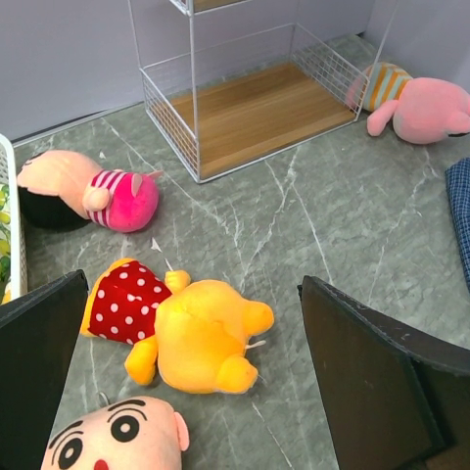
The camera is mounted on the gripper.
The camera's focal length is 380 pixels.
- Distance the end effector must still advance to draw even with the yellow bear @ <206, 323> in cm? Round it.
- 8 cm
